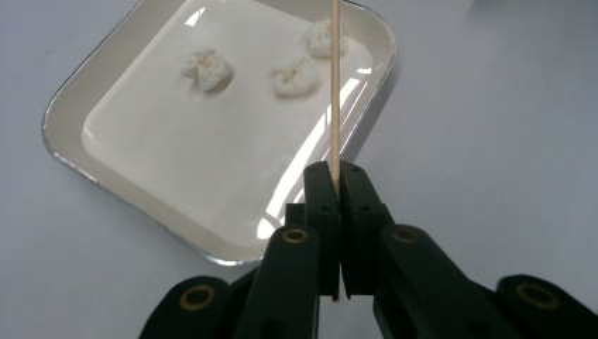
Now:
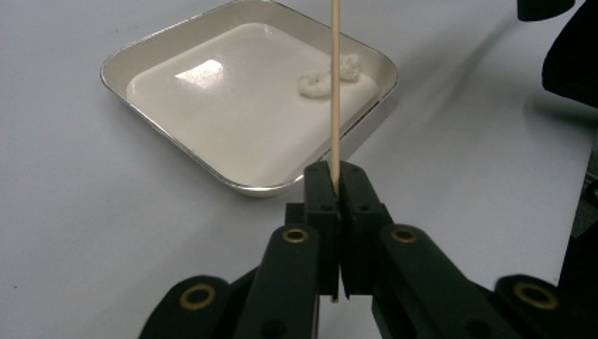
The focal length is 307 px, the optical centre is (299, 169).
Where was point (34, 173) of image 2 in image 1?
[26, 268]
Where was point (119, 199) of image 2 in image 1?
[116, 281]
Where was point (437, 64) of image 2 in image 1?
out of view
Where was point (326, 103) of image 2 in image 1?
[310, 100]
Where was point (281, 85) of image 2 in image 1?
[252, 84]
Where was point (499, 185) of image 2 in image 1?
[533, 167]
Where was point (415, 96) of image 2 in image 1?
[420, 54]
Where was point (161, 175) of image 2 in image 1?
[149, 242]
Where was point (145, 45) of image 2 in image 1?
[82, 78]
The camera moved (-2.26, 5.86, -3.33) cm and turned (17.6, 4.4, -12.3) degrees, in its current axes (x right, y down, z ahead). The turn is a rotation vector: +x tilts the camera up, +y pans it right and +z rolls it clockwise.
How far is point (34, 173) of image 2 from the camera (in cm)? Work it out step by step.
Same point in image 1: (26, 268)
Lens distortion: small
Corrected for the turn = (26, 268) rotated by (-17.6, -4.4, 12.3) degrees = (-93, 318)
Disparity in y = 318 − 173 = 145 px
Pixels from centre = 318 − 169 = 149 px
Depth = (focal length × move down − pixels from centre × move ahead) / disparity = (307 × 5.86 − 149 × (-3.33)) / 145 = (1799.02 − (-496.17)) / 145 = 2295.19 / 145 = 15.8 cm
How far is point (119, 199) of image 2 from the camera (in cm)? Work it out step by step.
Same point in image 1: (116, 281)
Lens distortion: small
Corrected for the turn = (116, 281) rotated by (-17.6, -4.4, 12.3) degrees = (12, 358)
Disparity in y = 358 − 199 = 159 px
Pixels from centre = 358 − 169 = 189 px
Depth = (focal length × move down − pixels from centre × move ahead) / disparity = (307 × 5.86 − 189 × (-3.33)) / 159 = (1799.02 − (-629.37)) / 159 = 2428.39 / 159 = 15.3 cm
